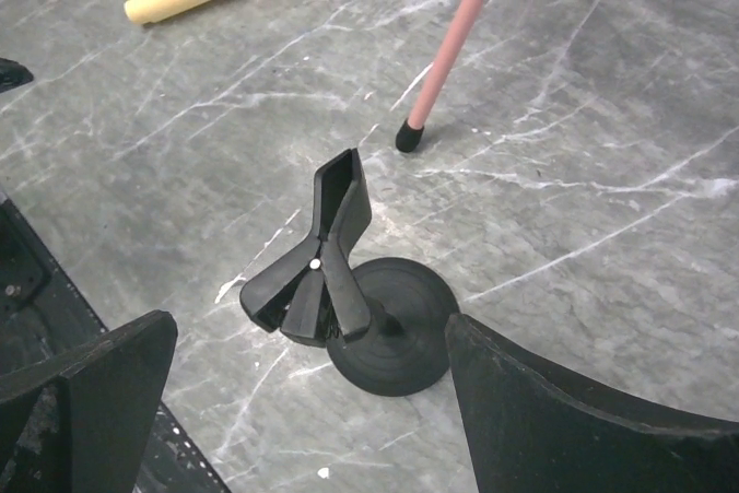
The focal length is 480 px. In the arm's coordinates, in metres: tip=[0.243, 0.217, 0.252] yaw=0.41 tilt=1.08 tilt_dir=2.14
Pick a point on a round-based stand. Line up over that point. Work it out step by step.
Round-based stand: pixel (393, 363)
Spot straight below the gripper: (331, 324)
Offset right in the image ≈ -0.011 m (as if seen from straight overhead; perspective puts the point's pixel right of the landing spot)
Offset up in the image ≈ -0.018 m
Image right, in the arm's axes = (cos(yaw), sin(yaw)) = (cos(0.41), sin(0.41)) = (0.917, 0.399)
Image up, in the arm's axes = (-sin(yaw), cos(yaw)) = (-0.399, 0.917)
Move = offset right * image right + offset up * image up = -0.011 * (0.917, 0.399) + (-0.018) * (-0.399, 0.917) = (-0.003, -0.021) m
Goal = tip + move = (0.243, 0.217) + (-0.003, -0.021) = (0.240, 0.196) m
Distance to move = sqrt((-0.003)^2 + (-0.021)^2) = 0.021 m
Lined up already (within 0.02 m)? 0.021 >= 0.02, so no
